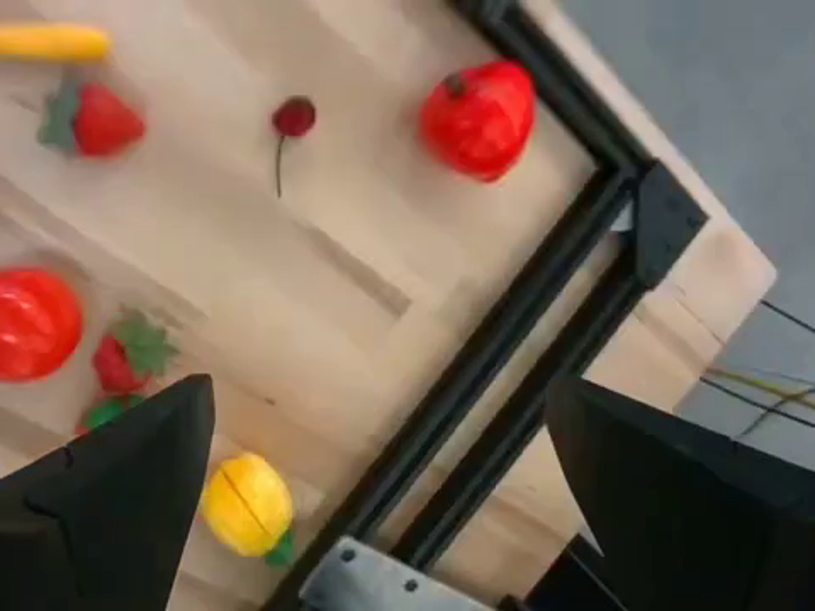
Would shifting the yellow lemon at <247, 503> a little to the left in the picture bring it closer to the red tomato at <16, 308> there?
Yes.
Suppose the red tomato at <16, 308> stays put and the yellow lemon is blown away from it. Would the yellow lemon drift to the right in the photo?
Yes.
